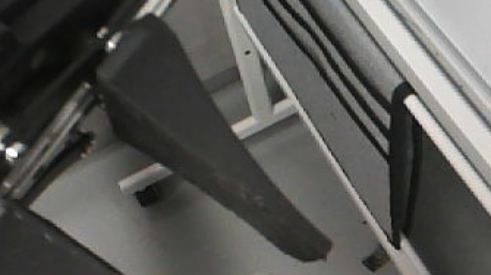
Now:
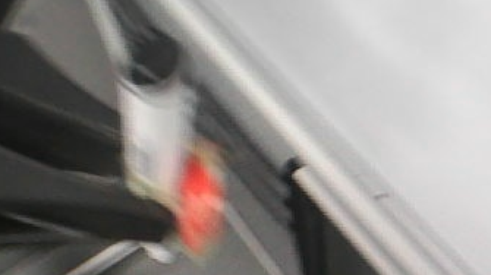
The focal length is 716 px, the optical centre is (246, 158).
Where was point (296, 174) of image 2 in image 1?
[403, 102]
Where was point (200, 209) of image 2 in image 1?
moved
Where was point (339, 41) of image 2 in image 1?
out of view
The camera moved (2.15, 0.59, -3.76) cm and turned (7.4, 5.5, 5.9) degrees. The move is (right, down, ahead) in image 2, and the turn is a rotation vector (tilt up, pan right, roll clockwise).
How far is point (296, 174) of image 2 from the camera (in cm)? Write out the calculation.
In image 1: (403, 102)
Lens distortion: small
Without the rotation = (403, 102) rotated by (-7.4, -5.5, -5.9) degrees = (330, 183)
Parallax in x = 330 − 296 = 34 px
Pixels from centre = 330 − 246 = 84 px
Depth = (focal length × move right − pixels from centre × move ahead) ÷ parallax = (716 × 2.15 − 84 × (-3.76)) ÷ 34 = (1539.4 − (-315.84)) ÷ 34 = 1855.24 ÷ 34 = 54.6 cm
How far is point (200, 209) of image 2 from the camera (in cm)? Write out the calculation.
In image 1: it moved, so can't triangulate
Estimated depth ≈ 20.7 cm
